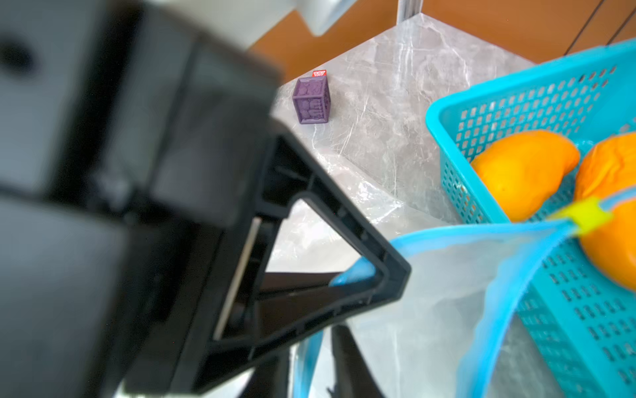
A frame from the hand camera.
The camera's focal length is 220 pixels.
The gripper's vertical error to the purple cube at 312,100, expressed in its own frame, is 2.0 inches up.
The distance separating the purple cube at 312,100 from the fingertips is 13.7 inches.
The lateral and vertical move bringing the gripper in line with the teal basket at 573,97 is 11.9 inches to the right and 2.6 inches up.
